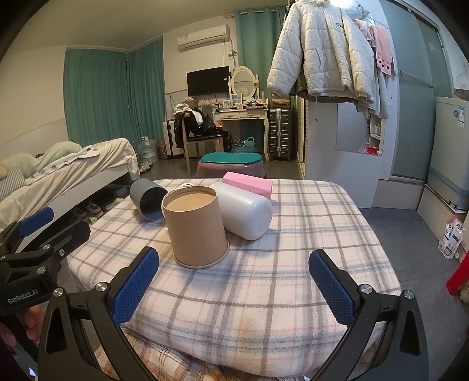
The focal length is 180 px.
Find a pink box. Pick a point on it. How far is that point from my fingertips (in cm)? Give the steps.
Where the fingertips would meet: at (235, 246), depth: about 12.9 cm
Pink box: at (248, 183), depth: about 34.2 cm
Forward = object depth - fingertip depth = 34.2 - 12.9 = 21.3 cm
Right of the fingertips: about 2.5 cm
Down from the fingertips: about -6.2 cm
Straight-line distance = sqrt(forward^2 + right^2 + down^2) = sqrt(21.3^2 + 2.5^2 + (-6.2)^2) = 22.3 cm
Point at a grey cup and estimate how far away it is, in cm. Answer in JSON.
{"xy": [147, 200], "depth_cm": 38.0}
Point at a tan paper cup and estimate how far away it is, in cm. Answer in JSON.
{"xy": [196, 227], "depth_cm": 20.7}
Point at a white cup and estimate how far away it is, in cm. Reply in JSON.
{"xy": [245, 212], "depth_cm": 24.3}
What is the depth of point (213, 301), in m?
0.18
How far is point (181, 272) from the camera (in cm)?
22.2
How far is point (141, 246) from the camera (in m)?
0.27
